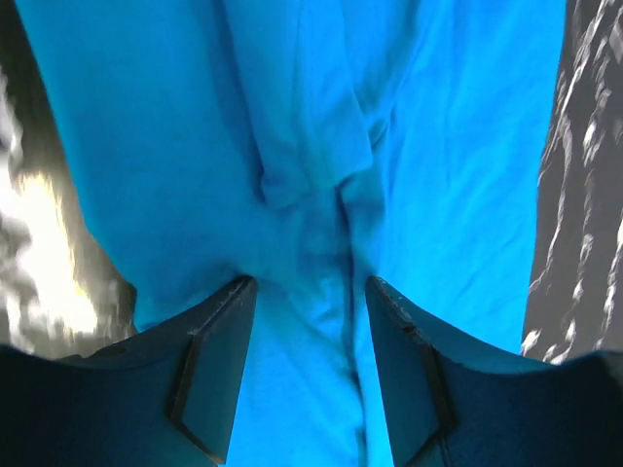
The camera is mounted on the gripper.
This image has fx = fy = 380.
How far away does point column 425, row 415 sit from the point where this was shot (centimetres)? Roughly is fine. 8 cm
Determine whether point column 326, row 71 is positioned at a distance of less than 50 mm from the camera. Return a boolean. False
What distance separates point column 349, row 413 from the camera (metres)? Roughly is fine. 0.18 m
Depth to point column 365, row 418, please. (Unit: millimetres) 180 mm
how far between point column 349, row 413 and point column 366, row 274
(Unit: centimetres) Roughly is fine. 7 cm
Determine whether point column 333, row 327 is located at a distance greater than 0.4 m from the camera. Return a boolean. False
